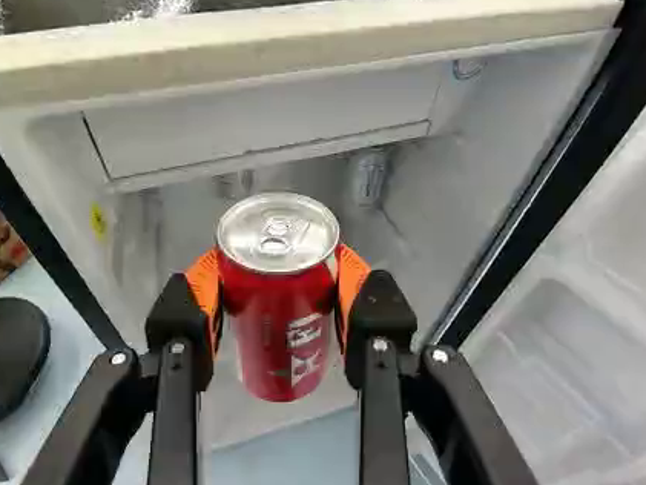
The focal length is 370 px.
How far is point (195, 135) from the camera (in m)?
0.321
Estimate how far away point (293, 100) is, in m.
0.322
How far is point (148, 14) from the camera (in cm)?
22.8
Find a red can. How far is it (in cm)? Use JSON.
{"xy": [276, 237], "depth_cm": 16.2}
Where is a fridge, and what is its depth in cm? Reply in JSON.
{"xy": [497, 197], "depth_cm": 39.6}
